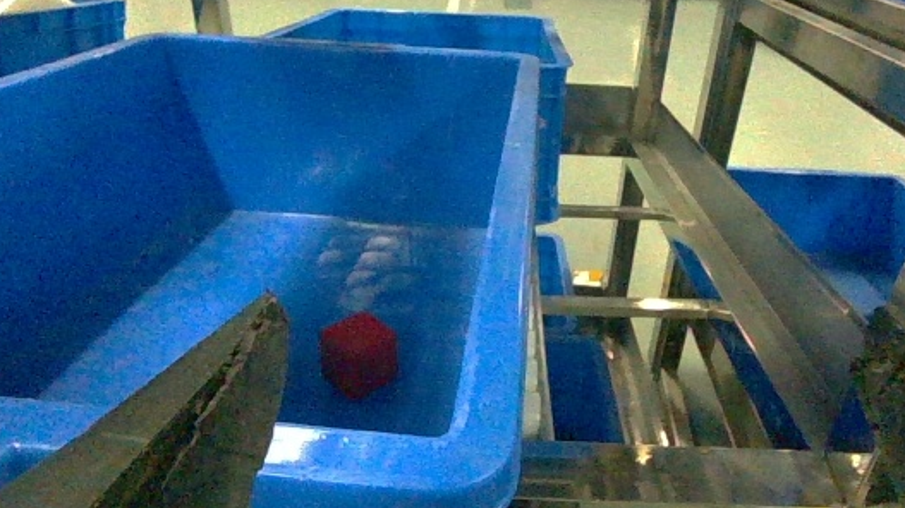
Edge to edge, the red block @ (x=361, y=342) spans 5.3 centimetres.
